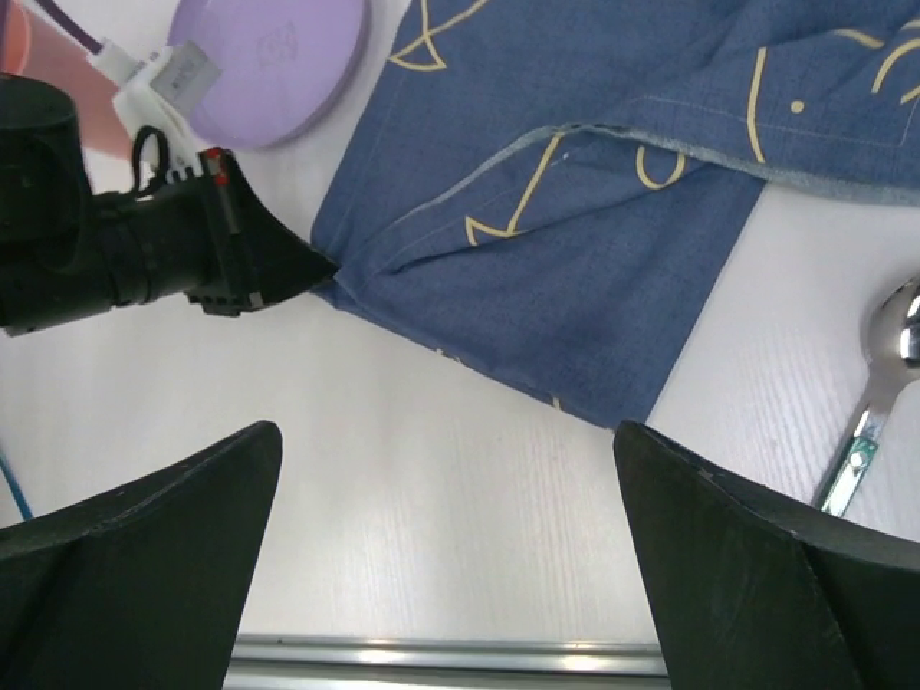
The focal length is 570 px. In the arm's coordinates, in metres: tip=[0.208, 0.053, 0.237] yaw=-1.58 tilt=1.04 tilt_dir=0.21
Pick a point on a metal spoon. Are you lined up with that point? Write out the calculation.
Metal spoon: pixel (893, 327)
Spot straight below the gripper: (576, 425)
Gap right in the picture ≈ 0.171 m
Gap up in the picture ≈ 0.052 m
Picture right, in the arm's axes = (cos(yaw), sin(yaw)) = (cos(-1.58), sin(-1.58)) = (-0.009, -1.000)
Picture up, in the arm's axes = (-sin(yaw), cos(yaw)) = (1.000, -0.009)
Move = gap right · picture right + gap up · picture up = 0.171 · (-0.009, -1.000) + 0.052 · (1.000, -0.009) = (0.050, -0.171) m
Goal = tip + move = (0.208, 0.053) + (0.050, -0.171) = (0.258, -0.118) m
Distance to move = √(0.050² + (-0.171)²) = 0.178 m
Lined up (within 0.02 m)? 0.178 ≥ 0.02, so no
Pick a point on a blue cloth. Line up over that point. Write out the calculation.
Blue cloth: pixel (557, 164)
Spot straight below the gripper: (576, 425)
Gap right in the picture ≈ -0.008 m
Gap up in the picture ≈ 0.172 m
Picture right, in the arm's axes = (cos(yaw), sin(yaw)) = (cos(-1.58), sin(-1.58)) = (-0.009, -1.000)
Picture up, in the arm's axes = (-sin(yaw), cos(yaw)) = (1.000, -0.009)
Move = gap right · picture right + gap up · picture up = -0.008 · (-0.009, -1.000) + 0.172 · (1.000, -0.009) = (0.172, 0.006) m
Goal = tip + move = (0.208, 0.053) + (0.172, 0.006) = (0.380, 0.059) m
Distance to move = √(0.172² + 0.006²) = 0.172 m
Lined up before moving (within 0.02 m)? 0.172 ≥ 0.02, so no
